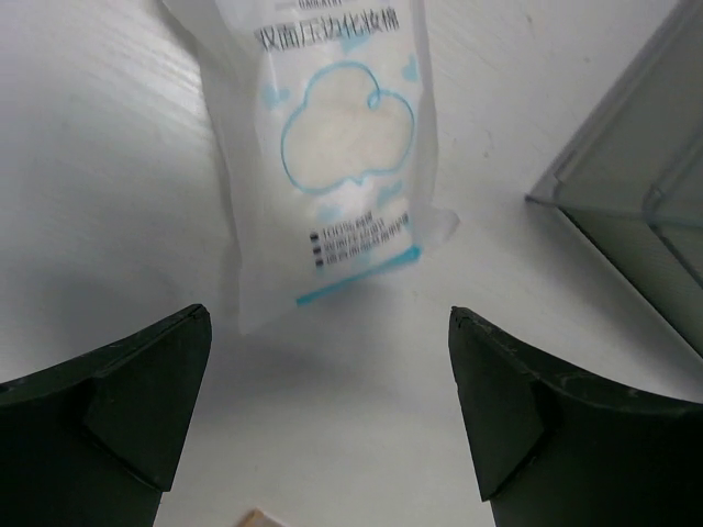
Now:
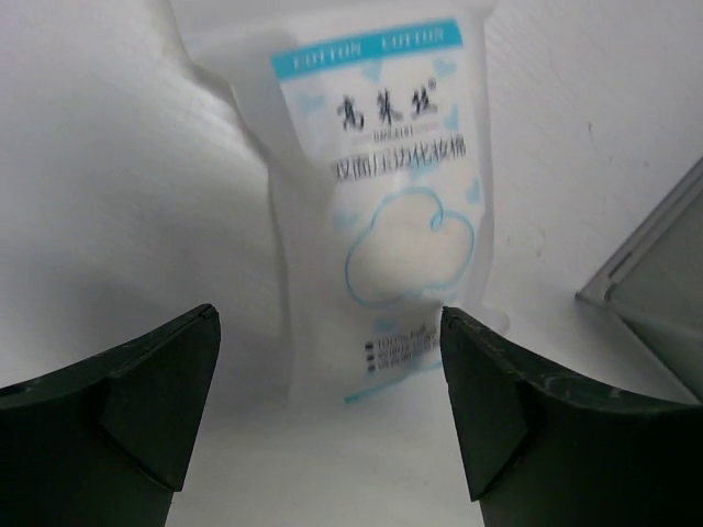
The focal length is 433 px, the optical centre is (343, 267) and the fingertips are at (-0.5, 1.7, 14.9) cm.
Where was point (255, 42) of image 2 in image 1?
out of view
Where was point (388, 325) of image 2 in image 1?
[331, 213]
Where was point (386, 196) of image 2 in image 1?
[318, 69]
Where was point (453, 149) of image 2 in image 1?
[384, 21]
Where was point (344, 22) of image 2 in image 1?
out of view
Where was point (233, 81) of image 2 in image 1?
out of view
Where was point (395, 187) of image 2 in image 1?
[327, 60]
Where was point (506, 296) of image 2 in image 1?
[456, 199]
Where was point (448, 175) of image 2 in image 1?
[382, 49]
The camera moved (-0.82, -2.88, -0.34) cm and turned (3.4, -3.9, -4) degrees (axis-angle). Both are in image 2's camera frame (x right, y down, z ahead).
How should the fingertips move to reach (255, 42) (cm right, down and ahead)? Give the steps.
In image 1: out of view, so can't triangulate
Estimated depth ≈ 14.0 cm
Right of the camera = (x − centre x) × depth ÷ focal length = (255 − 343) × 14.0 ÷ 433 = -2.8 cm
Down from the camera = (y − centre y) × depth ÷ focal length = (42 − 267) × 14.0 ÷ 433 = -7.3 cm
From the fingertips = (right, down, depth) − fingertips = (-2.8, -7.3, 14.0) − (-0.5, 1.7, 14.9) = (-2.3, -9.0, -0.9) cm
Between the fingers? no
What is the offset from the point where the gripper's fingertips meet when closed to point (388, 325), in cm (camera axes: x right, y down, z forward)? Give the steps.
In image 1: (331, 213)
Lens distortion: small
Corrected for the turn = (331, 213) rotated by (-3.4, 3.9, 4) degrees = (363, 239)
Shift in y = 239 − 325 = -86 px
Pixels from centre = 239 − 267 = -28 px
Depth = (focal length × move down − pixels from centre × move ahead) ÷ shift = (433 × (-2.88) − (-28) × (-0.34)) ÷ (-86) = (-1247.04 − 9.52) ÷ (-86) = -1256.56 ÷ (-86) = 14.6 cm
Right of the camera = (x − centre x) × depth ÷ focal length = (388 − 343) × 14.6 ÷ 433 = 1.5 cm
Down from the camera = (y − centre y) × depth ÷ focal length = (325 − 267) × 14.6 ÷ 433 = 2.0 cm
From the fingertips = (right, down, depth) − fingertips = (1.5, 2.0, 14.6) − (-0.5, 1.7, 14.9) = (2.0, 0.3, -0.3) cm
Between the fingers? maybe
